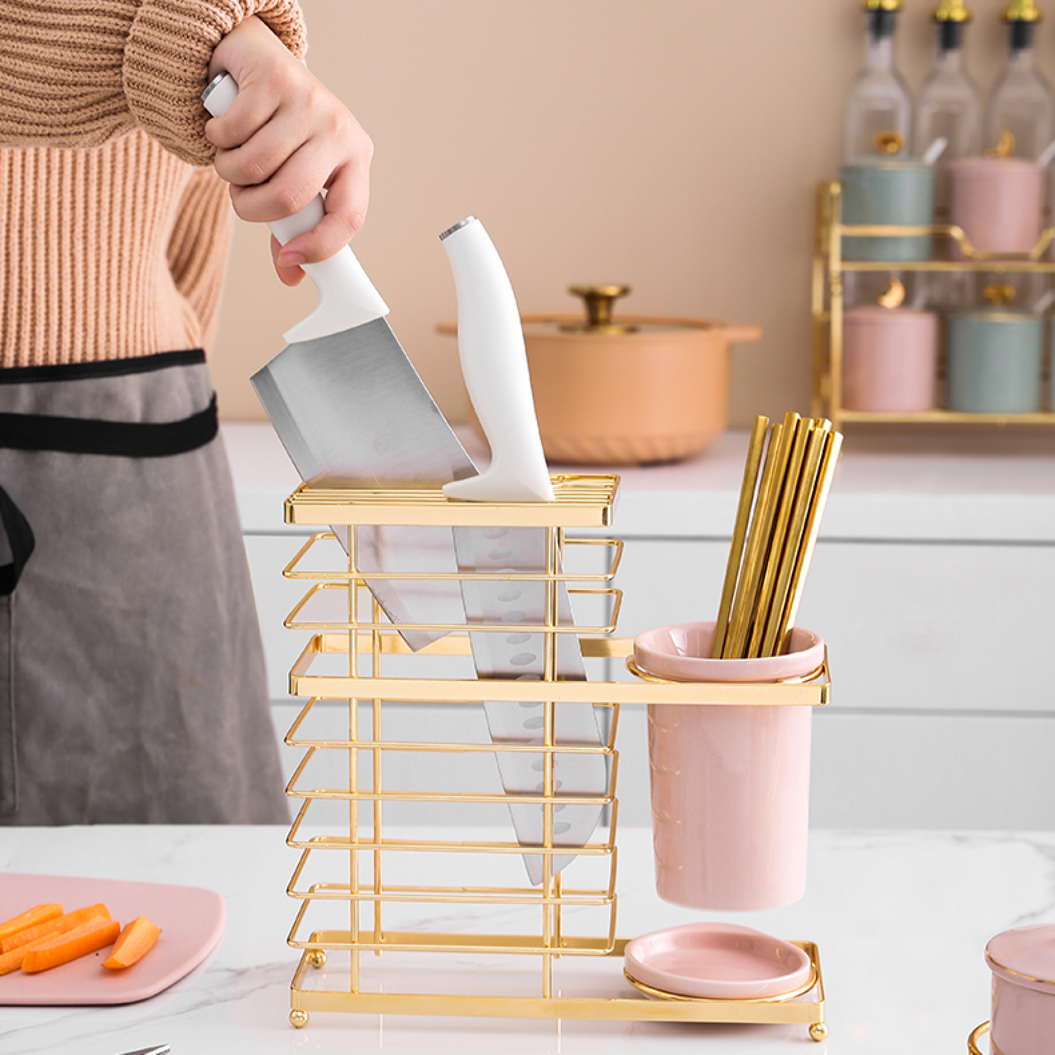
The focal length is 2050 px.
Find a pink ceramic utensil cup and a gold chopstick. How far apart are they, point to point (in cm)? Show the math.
Pink ceramic utensil cup: pixel (729, 776), depth ≈ 96.9 cm
Gold chopstick: pixel (741, 531), depth ≈ 100.4 cm
Offset across the image ≈ 11.7 cm
Depth offset = 100.4 - 96.9 = 3.5 cm
Straight-line distance = sqrt(offset across the image^2 + depth offset^2) = sqrt(11.7^2 + 3.5^2) = 12.2 cm
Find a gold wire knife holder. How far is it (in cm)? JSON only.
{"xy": [367, 791], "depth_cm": 102.7}
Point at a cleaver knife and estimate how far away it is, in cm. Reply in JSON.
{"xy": [362, 420], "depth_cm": 98.9}
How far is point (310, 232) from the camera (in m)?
1.033
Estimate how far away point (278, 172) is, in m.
1.052
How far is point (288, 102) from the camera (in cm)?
105.5
